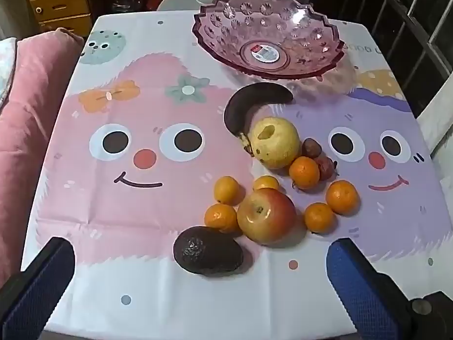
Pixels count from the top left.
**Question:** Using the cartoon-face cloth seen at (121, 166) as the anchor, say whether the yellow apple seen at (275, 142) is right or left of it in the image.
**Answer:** right

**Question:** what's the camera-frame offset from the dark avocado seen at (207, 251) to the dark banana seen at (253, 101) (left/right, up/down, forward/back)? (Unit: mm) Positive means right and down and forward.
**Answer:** (77, -190, 147)

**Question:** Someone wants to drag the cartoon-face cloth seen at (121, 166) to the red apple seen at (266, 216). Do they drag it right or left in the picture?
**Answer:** right

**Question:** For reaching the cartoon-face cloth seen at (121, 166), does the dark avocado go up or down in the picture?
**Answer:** up

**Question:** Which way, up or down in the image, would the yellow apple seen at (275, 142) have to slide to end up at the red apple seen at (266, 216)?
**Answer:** down

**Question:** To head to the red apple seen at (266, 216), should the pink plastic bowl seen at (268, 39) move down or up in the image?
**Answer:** down

